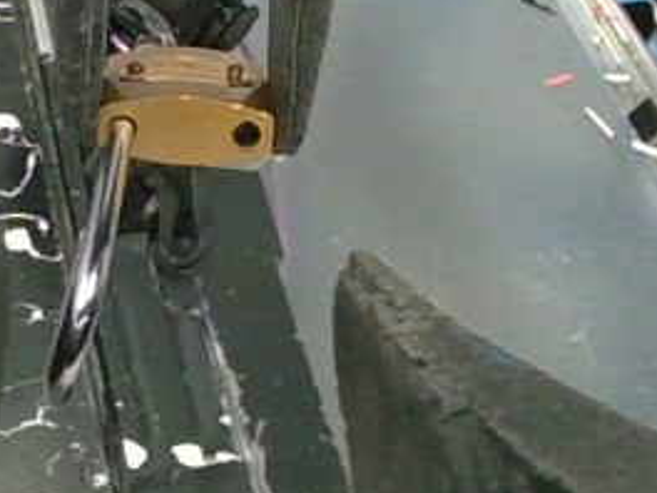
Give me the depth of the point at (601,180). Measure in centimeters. 84.8 centimeters
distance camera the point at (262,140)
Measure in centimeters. 18.3 centimeters
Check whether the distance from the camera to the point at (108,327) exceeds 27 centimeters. yes
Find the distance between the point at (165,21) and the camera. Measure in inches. 21.8 inches
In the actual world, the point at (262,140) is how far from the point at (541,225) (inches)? 24.4 inches
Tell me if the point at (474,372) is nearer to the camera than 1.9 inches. no
